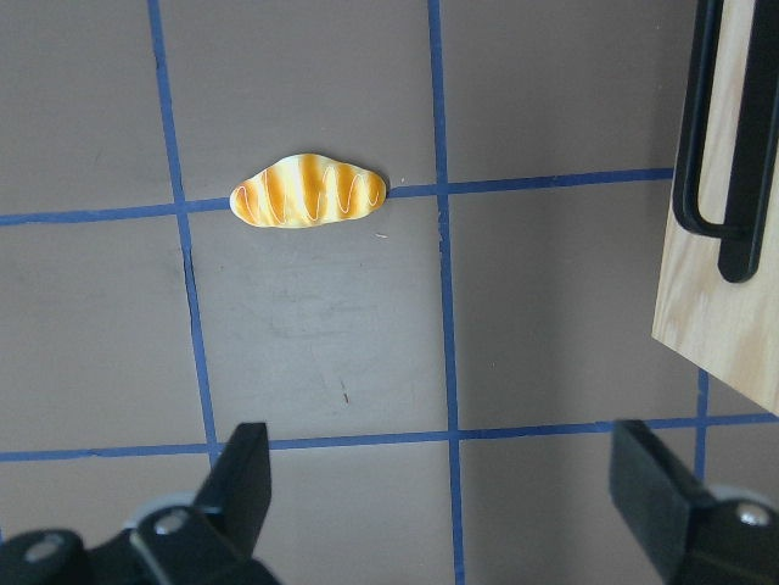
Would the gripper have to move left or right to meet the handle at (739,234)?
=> Right
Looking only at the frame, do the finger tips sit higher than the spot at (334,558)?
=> Yes
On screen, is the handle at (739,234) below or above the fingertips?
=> Above
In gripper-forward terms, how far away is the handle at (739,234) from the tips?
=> 12.8 cm
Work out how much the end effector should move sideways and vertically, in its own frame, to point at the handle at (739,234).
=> 14.9 cm right; 4.1 cm up
